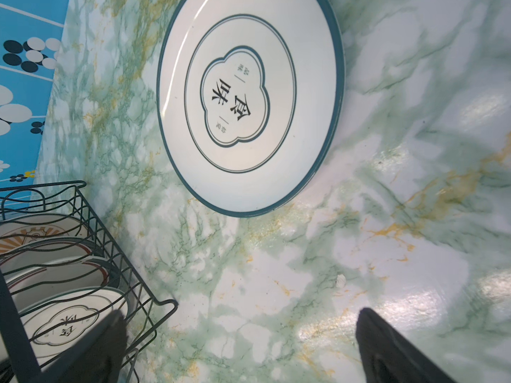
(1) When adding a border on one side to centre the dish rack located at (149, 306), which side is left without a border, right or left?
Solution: Right
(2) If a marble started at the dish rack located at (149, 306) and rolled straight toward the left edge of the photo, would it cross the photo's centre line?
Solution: No
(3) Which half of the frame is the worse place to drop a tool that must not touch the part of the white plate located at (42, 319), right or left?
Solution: Left
